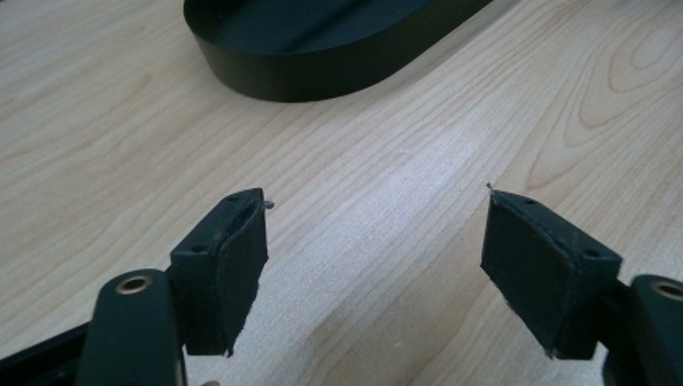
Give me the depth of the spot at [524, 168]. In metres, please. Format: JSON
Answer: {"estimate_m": 0.150}
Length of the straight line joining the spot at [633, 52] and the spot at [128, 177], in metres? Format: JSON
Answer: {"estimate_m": 0.270}
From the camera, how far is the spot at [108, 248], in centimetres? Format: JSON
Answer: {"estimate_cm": 15.4}
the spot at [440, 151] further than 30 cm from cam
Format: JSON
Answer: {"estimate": false}
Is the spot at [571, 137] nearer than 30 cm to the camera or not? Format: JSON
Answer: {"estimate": true}
